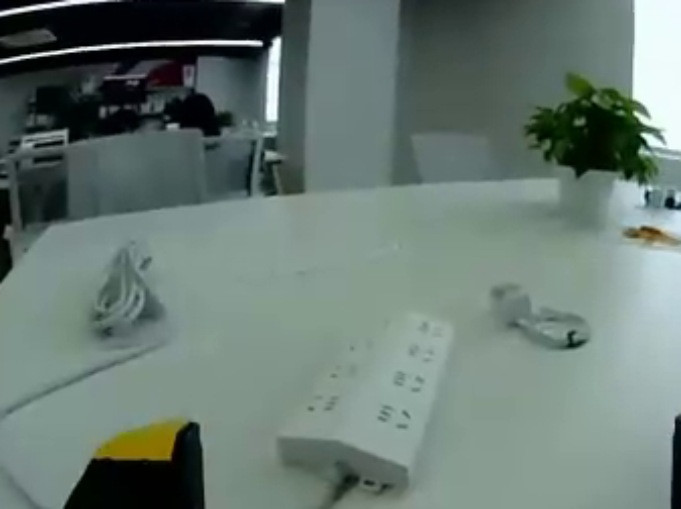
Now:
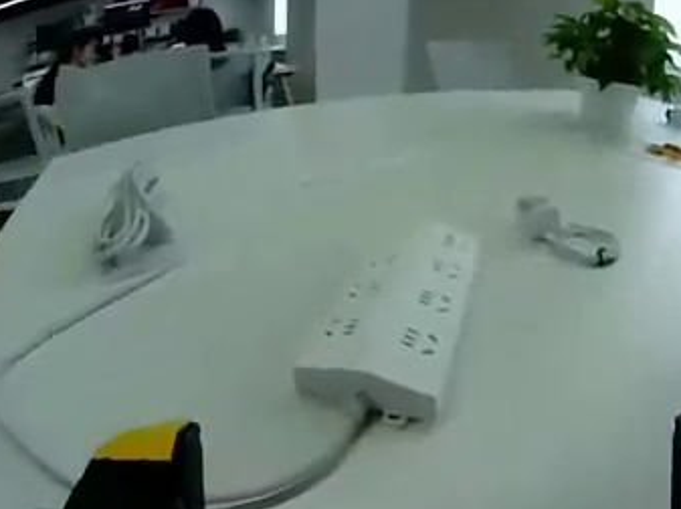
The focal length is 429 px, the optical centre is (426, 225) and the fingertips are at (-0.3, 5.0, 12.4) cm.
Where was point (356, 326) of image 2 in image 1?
[336, 402]
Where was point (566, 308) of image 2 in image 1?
[538, 386]
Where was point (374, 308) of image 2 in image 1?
[353, 387]
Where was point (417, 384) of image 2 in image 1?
[391, 455]
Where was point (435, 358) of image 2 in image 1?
[408, 432]
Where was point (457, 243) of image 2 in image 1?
[432, 329]
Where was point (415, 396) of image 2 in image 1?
[389, 466]
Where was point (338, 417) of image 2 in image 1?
[317, 481]
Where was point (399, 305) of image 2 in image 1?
[376, 385]
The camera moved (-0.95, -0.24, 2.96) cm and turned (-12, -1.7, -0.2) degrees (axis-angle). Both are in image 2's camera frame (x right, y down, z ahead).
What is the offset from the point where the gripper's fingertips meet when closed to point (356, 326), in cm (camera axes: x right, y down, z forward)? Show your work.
In image 1: (336, 402)
Lens distortion: too large to triangulate
Estimated depth: about 27.2 cm
Right of the camera = (x - centre x) * depth / focal length = (356 - 426) * 27.2 / 429 = -4.4 cm
Down from the camera = (y - centre y) * depth / focal length = (326 - 225) * 27.2 / 429 = 6.4 cm
Offset = (right, down, depth) - fingertips = (-4.4, 6.4, 27.2) - (-0.3, 5.0, 12.4) = (-4.1, 1.4, 14.8) cm
If I closed now, would that point be between the fingertips? no
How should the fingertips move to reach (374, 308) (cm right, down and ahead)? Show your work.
In image 1: (353, 387)
Lens distortion: too large to triangulate
Estimated depth: about 28.8 cm
Right of the camera = (x - centre x) * depth / focal length = (374 - 426) * 28.8 / 429 = -3.5 cm
Down from the camera = (y - centre y) * depth / focal length = (308 - 225) * 28.8 / 429 = 5.6 cm
Offset = (right, down, depth) - fingertips = (-3.5, 5.6, 28.8) - (-0.3, 5.0, 12.4) = (-3.2, 0.6, 16.4) cm
If I closed now, would that point be between the fingertips? no
